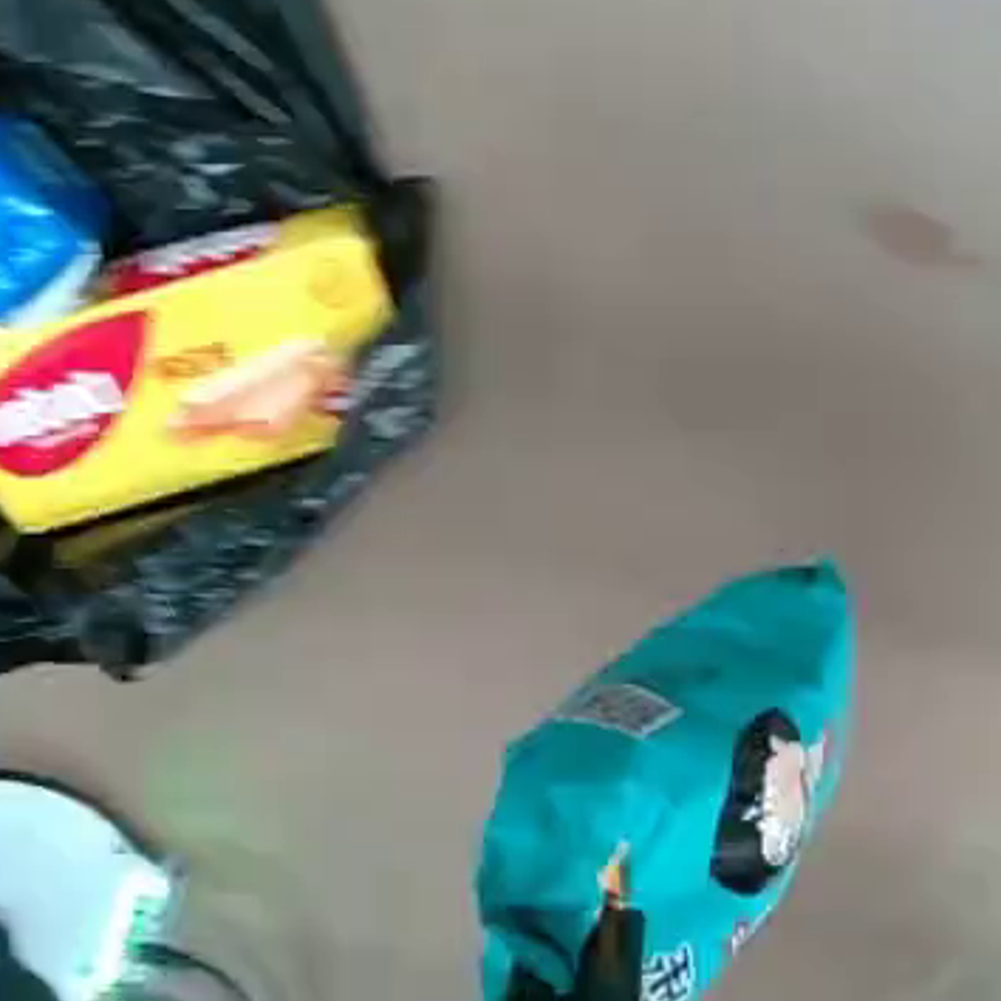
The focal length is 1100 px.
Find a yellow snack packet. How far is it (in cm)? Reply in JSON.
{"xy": [205, 374], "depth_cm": 47.2}
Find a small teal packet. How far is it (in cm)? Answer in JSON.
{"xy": [694, 756], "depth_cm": 16.6}
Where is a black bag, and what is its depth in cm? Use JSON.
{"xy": [162, 41], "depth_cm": 38.6}
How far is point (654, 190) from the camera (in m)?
0.492
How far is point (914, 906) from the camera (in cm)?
85.6
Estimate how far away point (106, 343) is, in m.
0.458
